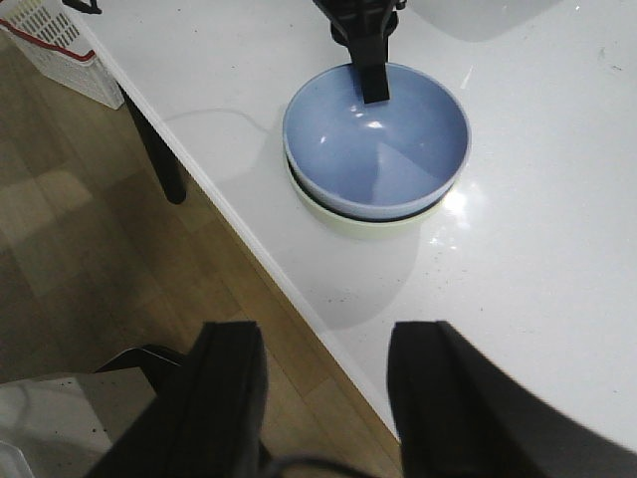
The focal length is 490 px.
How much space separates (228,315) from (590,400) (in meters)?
0.926

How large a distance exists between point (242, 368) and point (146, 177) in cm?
134.2

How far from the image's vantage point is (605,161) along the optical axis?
0.440 meters

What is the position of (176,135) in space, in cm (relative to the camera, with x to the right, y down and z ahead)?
(-12.5, -8.3, 44.5)

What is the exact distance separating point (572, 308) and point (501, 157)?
141 millimetres

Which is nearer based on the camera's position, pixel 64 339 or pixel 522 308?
pixel 522 308

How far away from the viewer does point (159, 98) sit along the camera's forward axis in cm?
46.3

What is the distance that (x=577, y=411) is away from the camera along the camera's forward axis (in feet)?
1.134

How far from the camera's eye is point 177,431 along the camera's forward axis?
7.6 centimetres

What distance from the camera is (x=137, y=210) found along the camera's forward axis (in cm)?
130.2

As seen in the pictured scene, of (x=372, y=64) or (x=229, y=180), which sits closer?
(x=372, y=64)

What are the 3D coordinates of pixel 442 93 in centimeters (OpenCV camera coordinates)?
(9.4, -10.0, 36.6)

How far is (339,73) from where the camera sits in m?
0.374

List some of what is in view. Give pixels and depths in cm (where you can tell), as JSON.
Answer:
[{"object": "white basket", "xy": [55, 45]}, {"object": "blue bowl", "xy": [378, 139], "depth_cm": 40.6}, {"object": "green bowl", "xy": [363, 224], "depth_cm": 33.2}]

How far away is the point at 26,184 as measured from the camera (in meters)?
1.336

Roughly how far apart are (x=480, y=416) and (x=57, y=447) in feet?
2.078

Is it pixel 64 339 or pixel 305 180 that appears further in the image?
pixel 64 339

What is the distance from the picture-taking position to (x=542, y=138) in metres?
0.450
